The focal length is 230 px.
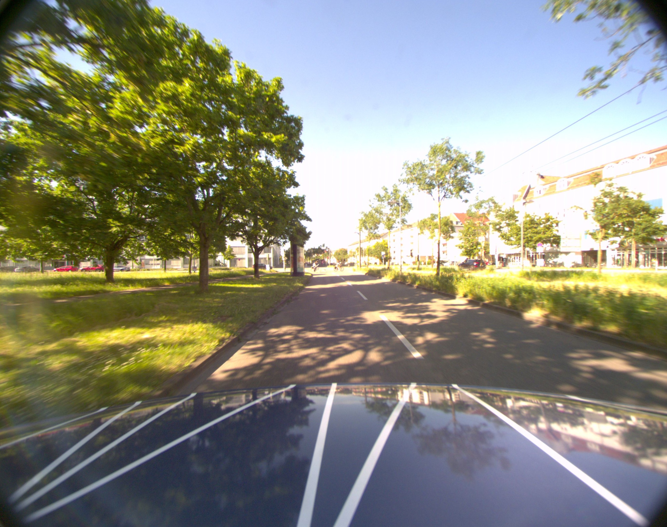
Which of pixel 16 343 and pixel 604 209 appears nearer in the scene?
pixel 16 343

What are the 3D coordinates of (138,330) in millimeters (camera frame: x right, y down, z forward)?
(-4558, 1481, 5440)

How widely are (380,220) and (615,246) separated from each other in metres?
40.0

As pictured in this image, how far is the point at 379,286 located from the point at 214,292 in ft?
32.0

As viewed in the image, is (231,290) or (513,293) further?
(231,290)

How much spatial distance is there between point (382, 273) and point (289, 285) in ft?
32.9

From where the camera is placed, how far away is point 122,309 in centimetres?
635

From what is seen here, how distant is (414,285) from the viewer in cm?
1351

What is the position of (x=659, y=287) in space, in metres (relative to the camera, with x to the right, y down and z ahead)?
(13.43, 0.86, 9.70)

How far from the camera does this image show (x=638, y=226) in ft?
78.7

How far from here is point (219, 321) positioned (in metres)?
6.26

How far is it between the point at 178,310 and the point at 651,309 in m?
10.8

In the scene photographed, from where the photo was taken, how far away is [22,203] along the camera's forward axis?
28.4 ft

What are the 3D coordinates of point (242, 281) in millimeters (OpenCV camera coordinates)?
(-7383, 1251, 18630)

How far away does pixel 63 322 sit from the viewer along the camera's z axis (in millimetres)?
4834

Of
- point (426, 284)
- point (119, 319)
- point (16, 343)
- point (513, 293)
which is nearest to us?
point (16, 343)

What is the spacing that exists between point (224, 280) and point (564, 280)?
24545mm

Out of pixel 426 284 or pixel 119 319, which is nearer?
pixel 119 319

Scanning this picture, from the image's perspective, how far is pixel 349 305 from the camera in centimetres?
907

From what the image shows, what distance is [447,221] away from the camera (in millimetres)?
31557

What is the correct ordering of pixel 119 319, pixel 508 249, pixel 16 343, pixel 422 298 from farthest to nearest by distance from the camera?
pixel 508 249 → pixel 422 298 → pixel 119 319 → pixel 16 343

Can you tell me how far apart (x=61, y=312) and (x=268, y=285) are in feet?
32.6

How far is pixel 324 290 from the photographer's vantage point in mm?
14324
